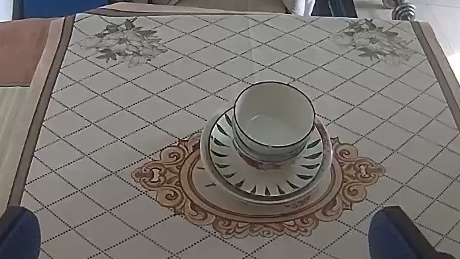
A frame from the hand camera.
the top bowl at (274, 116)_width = 114 millimeters
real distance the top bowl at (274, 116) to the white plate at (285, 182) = 108 millimeters
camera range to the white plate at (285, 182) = 592 millimeters
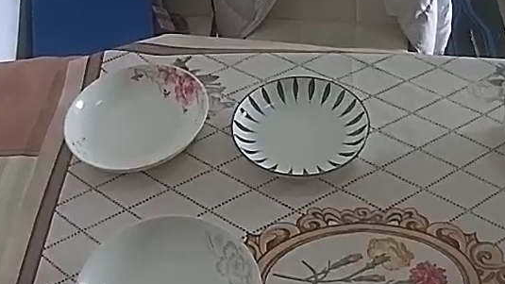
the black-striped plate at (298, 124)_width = 184 millimeters
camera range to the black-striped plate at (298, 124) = 792 millimeters
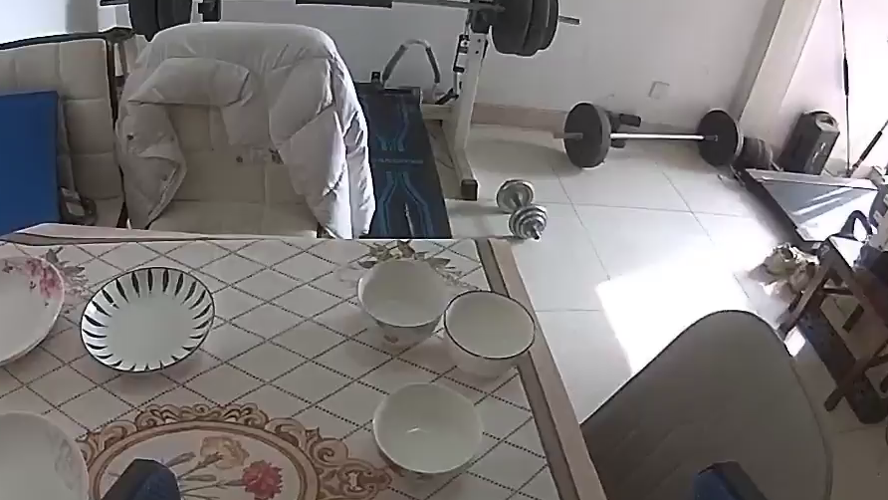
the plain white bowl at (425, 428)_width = 114 millimeters
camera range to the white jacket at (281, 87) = 1255 millimeters
